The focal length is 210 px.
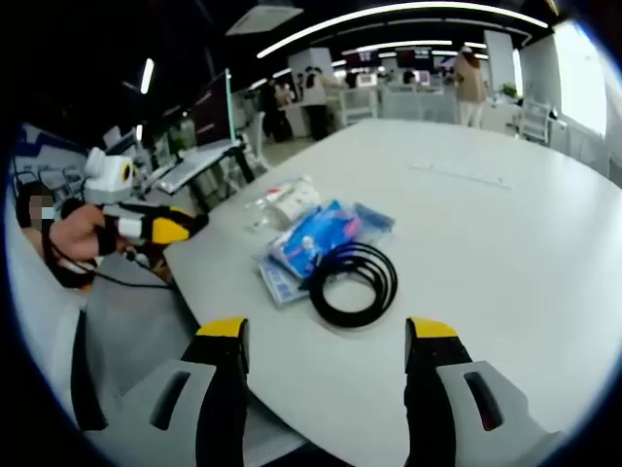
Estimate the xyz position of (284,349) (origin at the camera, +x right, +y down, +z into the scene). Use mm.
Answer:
(-44, 145, 212)

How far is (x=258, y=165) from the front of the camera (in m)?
1.558

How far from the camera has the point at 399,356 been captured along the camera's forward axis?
0.176m

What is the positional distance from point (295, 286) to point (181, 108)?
4.963 meters

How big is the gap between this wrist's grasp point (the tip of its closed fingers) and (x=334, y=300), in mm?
132

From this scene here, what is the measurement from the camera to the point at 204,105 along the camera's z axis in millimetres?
557

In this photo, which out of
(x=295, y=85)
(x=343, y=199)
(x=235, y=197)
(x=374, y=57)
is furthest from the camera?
(x=295, y=85)

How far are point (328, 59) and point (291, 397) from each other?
4.471 metres

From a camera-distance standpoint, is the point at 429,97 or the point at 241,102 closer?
the point at 429,97

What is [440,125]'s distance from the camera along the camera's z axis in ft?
2.547

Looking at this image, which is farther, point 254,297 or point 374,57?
point 374,57

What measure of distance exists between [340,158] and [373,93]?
2.692m

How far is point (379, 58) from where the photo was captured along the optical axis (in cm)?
251.3

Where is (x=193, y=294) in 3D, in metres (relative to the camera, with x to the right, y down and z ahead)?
(-0.232, 0.121, 0.311)

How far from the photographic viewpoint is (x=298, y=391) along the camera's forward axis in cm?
16.8

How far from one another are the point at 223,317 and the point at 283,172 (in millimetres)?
500

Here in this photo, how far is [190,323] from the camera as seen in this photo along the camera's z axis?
28.3 cm

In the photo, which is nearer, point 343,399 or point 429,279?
point 343,399

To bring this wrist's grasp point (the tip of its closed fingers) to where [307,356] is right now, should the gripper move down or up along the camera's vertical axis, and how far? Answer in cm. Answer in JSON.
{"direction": "down", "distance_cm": 9.0}

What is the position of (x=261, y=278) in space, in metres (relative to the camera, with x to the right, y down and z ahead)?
(-0.094, 0.080, 0.311)

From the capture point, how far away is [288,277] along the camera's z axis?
28.9 cm

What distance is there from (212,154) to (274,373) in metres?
0.587

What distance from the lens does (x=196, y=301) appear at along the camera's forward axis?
0.296 meters

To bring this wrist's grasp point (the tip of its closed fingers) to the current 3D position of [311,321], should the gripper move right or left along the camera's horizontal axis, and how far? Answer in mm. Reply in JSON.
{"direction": "left", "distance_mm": 23}

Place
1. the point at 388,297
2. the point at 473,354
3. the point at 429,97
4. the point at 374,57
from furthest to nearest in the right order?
the point at 374,57
the point at 429,97
the point at 388,297
the point at 473,354

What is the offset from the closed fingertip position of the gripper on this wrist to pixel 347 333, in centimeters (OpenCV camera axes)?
(1.9, 6.6, 8.7)

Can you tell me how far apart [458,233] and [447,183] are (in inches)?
6.75
